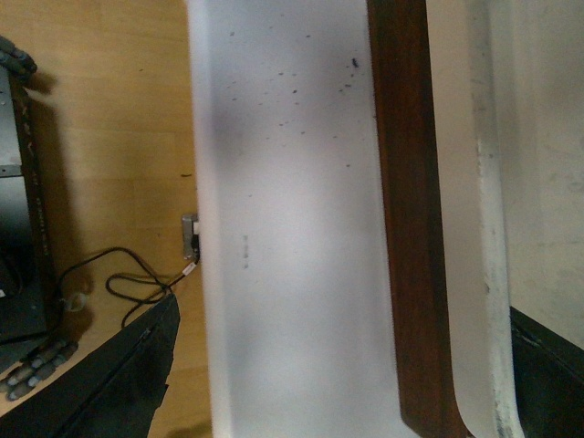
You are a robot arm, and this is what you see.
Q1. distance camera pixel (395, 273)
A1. 252 mm

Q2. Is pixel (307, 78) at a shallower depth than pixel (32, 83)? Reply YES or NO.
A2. YES

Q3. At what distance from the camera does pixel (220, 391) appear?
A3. 222 mm

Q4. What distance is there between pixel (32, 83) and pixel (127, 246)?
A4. 434 mm

